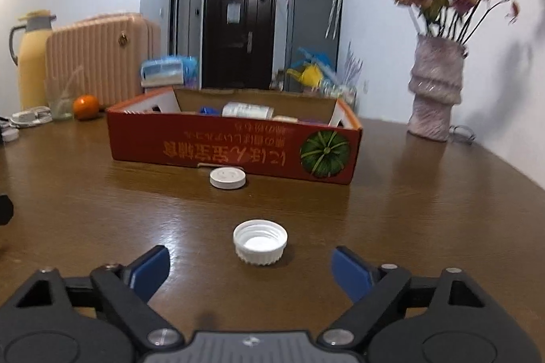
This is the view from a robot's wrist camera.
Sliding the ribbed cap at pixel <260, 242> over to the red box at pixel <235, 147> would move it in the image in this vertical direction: up.
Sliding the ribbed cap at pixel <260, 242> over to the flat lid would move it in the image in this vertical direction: up.
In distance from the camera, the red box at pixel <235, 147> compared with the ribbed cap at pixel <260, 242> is farther.
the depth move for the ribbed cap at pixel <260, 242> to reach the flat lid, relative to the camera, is farther
